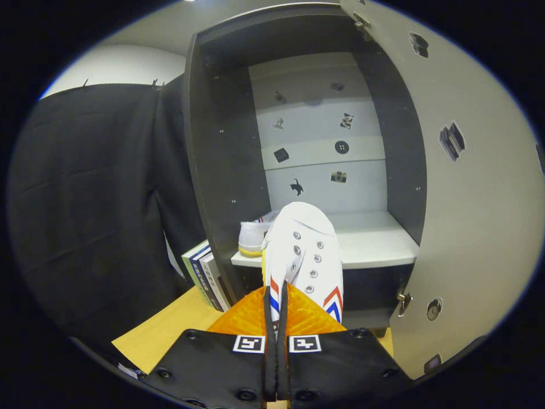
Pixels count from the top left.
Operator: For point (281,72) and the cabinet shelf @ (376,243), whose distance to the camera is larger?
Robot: point (281,72)
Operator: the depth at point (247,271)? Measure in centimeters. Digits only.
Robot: 37.0
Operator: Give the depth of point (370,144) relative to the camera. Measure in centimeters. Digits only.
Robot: 42.4
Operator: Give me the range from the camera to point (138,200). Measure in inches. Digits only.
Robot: 30.7
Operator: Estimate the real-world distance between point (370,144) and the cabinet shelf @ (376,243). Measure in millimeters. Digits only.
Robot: 307
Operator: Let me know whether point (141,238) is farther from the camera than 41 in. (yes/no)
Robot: No
